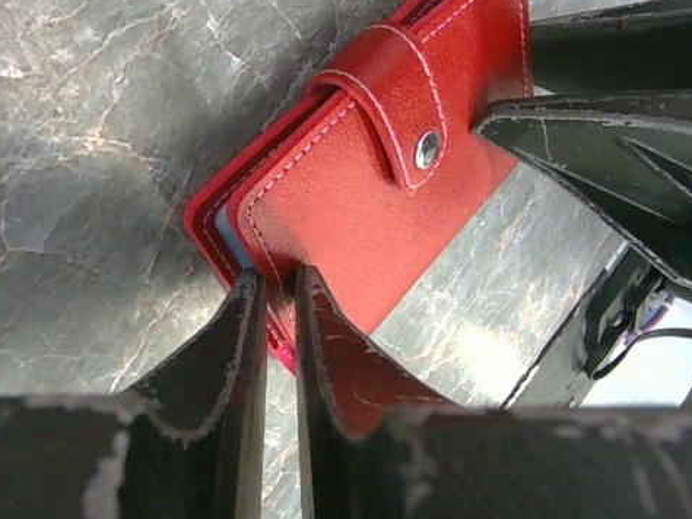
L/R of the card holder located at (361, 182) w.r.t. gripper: Right.
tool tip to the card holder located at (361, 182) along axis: 1.6cm.
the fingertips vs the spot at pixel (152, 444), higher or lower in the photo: Higher.
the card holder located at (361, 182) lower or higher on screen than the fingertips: Higher.
